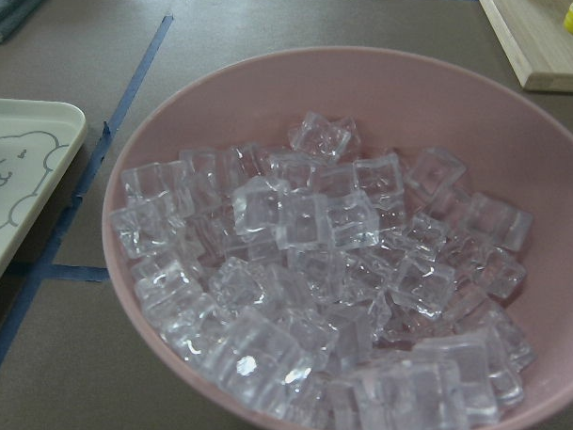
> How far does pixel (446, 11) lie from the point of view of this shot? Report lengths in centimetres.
47.8 cm from the camera.
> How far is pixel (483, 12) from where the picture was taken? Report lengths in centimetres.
I'd say 47.7 cm.
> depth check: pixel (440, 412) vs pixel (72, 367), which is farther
Probably pixel (72, 367).
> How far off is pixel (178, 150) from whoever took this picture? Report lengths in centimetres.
21.8 cm.
